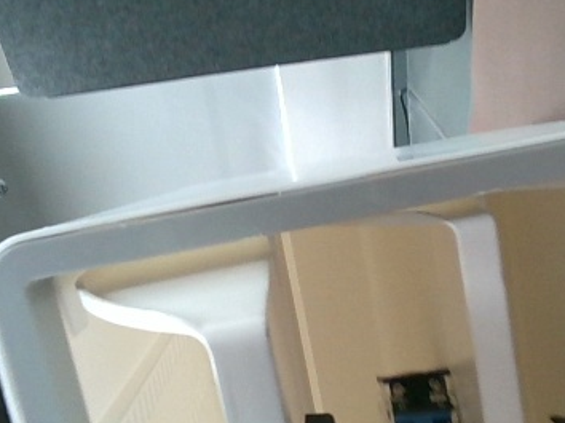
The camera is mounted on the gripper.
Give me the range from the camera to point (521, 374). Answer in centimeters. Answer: Roughly 17.9 centimeters from the viewpoint.
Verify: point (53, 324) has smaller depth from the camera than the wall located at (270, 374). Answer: no
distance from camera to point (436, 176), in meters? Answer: I'd say 0.168 meters.
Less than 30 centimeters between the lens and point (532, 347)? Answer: yes
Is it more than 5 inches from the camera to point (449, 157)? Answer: yes
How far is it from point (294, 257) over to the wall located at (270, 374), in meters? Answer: roughly 0.152 meters
